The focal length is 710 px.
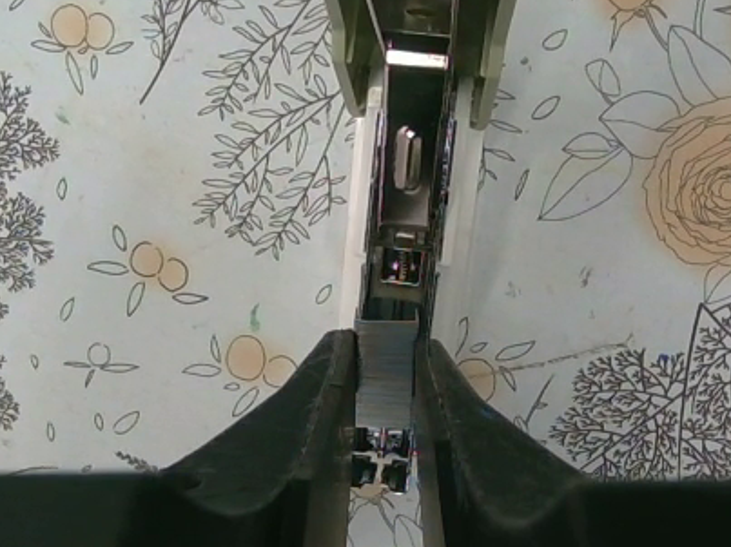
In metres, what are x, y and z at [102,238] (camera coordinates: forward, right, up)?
(0.189, -0.069, 0.009)

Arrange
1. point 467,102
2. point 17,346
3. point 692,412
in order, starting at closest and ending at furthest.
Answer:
point 467,102
point 692,412
point 17,346

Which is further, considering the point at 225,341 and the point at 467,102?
the point at 225,341

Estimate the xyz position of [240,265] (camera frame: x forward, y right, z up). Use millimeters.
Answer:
(186, -32, 2)

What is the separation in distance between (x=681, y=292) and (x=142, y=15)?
0.148 m

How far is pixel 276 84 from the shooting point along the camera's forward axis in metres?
0.173

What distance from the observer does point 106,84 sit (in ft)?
0.586

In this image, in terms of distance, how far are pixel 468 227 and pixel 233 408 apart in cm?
8.1

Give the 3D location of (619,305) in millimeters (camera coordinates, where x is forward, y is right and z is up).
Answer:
(175, 63, -8)

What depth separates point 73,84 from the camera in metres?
0.180

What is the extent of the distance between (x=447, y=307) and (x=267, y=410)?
0.089m

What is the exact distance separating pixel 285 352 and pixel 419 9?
0.105 meters

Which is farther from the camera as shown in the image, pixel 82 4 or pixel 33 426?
pixel 33 426

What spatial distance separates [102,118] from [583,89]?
0.389 ft

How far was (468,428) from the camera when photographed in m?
0.093

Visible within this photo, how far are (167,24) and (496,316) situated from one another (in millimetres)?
108

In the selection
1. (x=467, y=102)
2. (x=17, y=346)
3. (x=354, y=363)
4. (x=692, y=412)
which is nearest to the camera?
(x=354, y=363)

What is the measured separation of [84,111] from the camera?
18.1 centimetres

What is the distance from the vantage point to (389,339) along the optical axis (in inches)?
6.01

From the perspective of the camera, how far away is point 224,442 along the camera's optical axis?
0.089 meters

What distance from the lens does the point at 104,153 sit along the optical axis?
183mm

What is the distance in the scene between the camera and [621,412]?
18.2 centimetres
